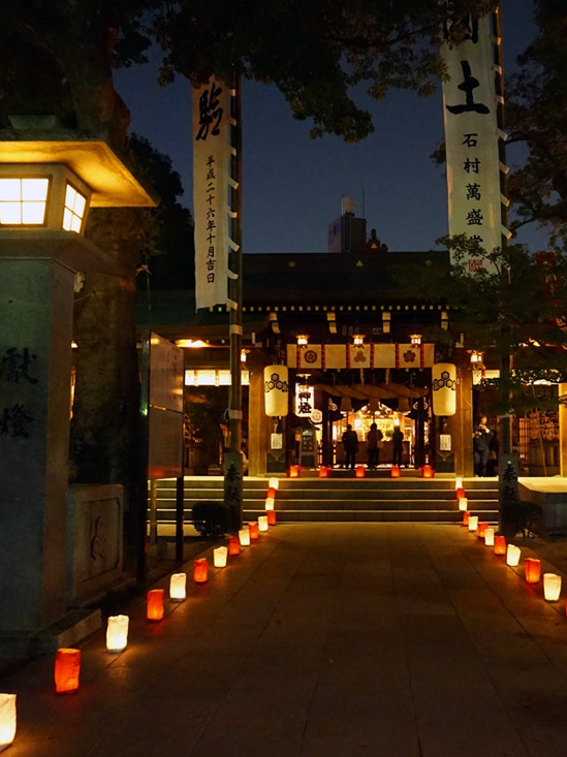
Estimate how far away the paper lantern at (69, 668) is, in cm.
562.1
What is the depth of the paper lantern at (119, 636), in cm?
677.7
